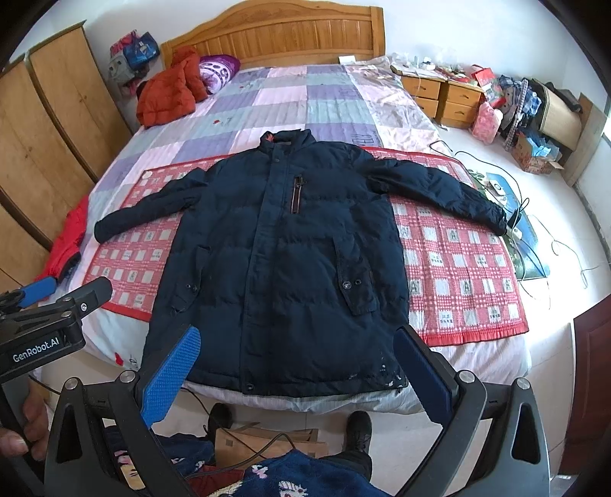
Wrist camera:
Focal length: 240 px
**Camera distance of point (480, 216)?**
roughly 55.5 centimetres

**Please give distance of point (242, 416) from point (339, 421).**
roughly 39.7 centimetres

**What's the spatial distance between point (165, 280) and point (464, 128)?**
roughly 263.6 centimetres

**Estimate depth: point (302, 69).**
roughly 149.0 centimetres

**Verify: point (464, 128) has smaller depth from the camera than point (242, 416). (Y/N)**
N

